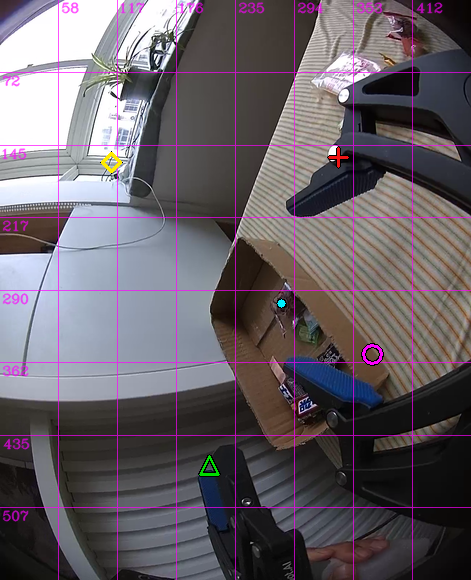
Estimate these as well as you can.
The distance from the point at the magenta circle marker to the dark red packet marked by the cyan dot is 12.7 cm.
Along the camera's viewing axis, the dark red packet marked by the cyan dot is 27.1 cm out.
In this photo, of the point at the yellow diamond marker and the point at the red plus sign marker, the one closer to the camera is the point at the red plus sign marker.
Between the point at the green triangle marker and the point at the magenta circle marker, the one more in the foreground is the point at the magenta circle marker.
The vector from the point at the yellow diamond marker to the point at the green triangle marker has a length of 152.1 cm.
